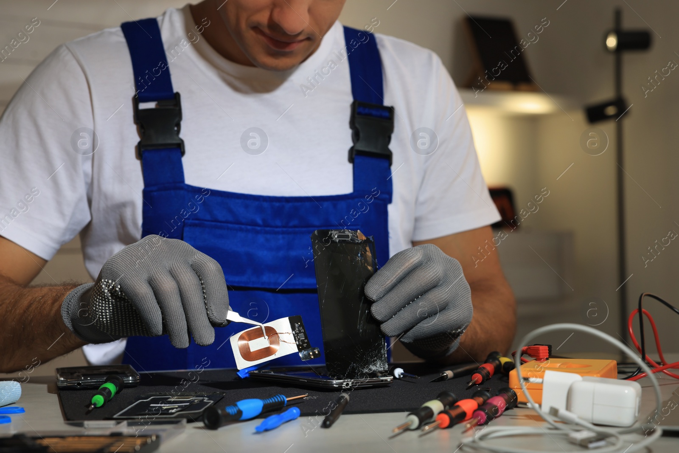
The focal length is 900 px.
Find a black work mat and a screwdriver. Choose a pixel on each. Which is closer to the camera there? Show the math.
Black work mat: at (248, 387), depth: about 88.1 cm
Screwdriver: at (244, 410), depth: about 75.0 cm
Compare the depths: 75.0 < 88.1
Closer: screwdriver
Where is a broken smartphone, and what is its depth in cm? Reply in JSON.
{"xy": [348, 304], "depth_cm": 88.8}
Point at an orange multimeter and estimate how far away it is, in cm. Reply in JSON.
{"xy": [559, 367], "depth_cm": 85.1}
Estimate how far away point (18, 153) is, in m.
1.147
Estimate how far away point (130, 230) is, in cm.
116.2
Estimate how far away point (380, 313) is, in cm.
89.5
